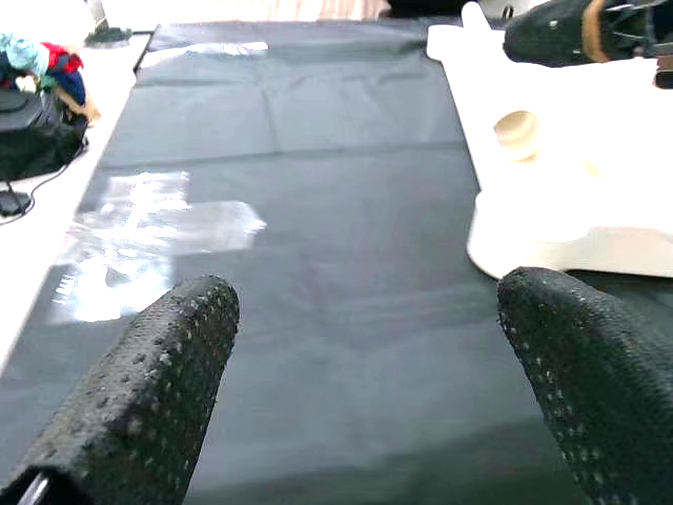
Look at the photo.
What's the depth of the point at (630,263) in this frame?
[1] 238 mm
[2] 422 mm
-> [1]
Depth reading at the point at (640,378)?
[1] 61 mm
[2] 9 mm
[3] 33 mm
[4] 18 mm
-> [1]
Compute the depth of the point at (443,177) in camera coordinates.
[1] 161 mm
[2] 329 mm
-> [2]
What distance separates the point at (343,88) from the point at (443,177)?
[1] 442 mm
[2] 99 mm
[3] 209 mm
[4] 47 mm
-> [3]
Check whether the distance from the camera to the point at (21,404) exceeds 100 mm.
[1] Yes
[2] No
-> [1]
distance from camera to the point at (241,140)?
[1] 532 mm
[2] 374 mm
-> [2]
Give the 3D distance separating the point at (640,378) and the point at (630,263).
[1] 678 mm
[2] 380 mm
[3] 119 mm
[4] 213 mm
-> [4]
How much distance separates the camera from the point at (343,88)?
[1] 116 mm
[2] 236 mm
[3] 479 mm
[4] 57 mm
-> [3]
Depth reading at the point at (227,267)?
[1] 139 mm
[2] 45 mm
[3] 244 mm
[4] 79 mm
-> [3]
